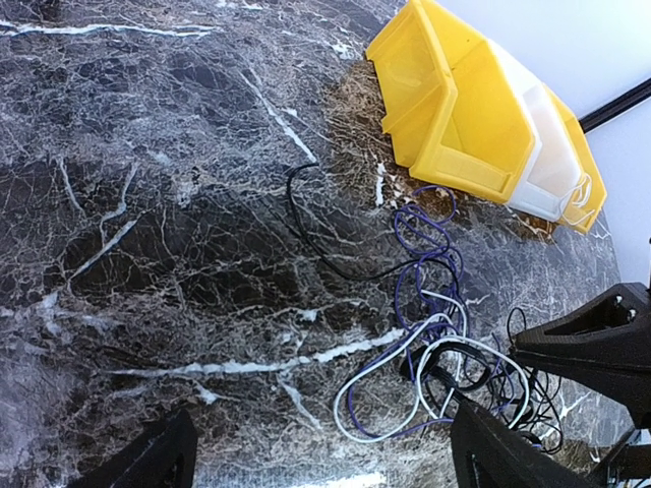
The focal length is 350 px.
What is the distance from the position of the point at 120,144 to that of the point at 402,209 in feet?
0.64

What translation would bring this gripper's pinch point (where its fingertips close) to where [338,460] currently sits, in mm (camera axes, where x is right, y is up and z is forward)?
(10, -67, 79)

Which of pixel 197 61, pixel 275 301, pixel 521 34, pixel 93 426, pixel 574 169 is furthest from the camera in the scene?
pixel 521 34

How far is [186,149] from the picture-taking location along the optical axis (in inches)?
7.38

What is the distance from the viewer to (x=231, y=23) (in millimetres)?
236

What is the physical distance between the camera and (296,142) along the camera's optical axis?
226 mm

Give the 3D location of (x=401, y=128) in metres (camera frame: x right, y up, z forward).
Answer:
(0.064, 0.089, 0.251)

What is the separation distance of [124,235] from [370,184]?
0.17 m

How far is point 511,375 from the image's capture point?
0.26 metres

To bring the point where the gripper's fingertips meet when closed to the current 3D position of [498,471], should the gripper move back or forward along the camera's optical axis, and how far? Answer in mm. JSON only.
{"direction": "back", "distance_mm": 26}

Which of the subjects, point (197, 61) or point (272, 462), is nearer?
point (272, 462)

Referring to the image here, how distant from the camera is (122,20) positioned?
0.19 meters

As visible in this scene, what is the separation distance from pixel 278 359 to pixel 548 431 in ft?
1.01

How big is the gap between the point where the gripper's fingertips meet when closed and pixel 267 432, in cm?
8.4

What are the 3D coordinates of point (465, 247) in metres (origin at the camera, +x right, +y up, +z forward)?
(0.126, -0.002, 0.279)

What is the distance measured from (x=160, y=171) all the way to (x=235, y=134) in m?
0.05

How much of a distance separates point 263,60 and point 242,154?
0.301 feet

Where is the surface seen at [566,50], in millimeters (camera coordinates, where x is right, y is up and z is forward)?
(514, 402, 513)

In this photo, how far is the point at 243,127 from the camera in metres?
0.21

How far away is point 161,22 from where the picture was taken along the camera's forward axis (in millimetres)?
206

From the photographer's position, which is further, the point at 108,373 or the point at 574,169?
the point at 574,169

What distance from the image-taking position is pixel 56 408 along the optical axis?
0.12 m

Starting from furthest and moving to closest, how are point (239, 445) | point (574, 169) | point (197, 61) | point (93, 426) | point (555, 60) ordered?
point (555, 60), point (574, 169), point (197, 61), point (239, 445), point (93, 426)

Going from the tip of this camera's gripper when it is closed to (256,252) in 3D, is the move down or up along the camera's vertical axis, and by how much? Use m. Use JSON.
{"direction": "up", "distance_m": 0.050}

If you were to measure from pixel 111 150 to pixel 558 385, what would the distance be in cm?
45.4

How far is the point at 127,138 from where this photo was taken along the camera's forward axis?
0.17 metres

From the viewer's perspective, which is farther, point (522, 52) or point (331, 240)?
point (522, 52)
